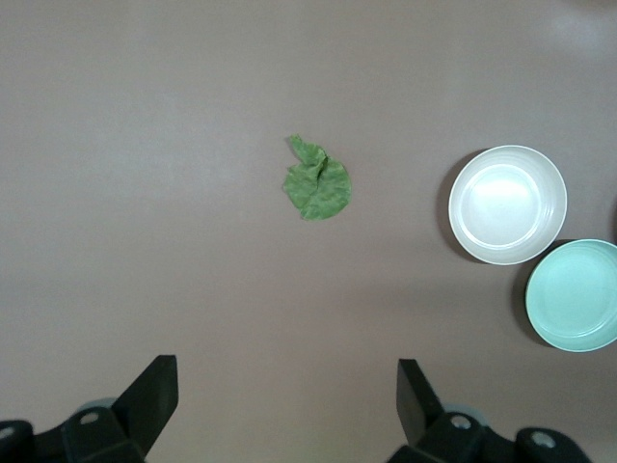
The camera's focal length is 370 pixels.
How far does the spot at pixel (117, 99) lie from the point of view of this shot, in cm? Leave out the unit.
60.8

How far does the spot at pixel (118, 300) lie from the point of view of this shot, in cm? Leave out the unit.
64.5

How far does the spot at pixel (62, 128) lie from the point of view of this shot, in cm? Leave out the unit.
61.1

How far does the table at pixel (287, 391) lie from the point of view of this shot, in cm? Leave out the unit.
66.9

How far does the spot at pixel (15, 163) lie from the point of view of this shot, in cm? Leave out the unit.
61.7

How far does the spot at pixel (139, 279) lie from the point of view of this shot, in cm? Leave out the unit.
64.2

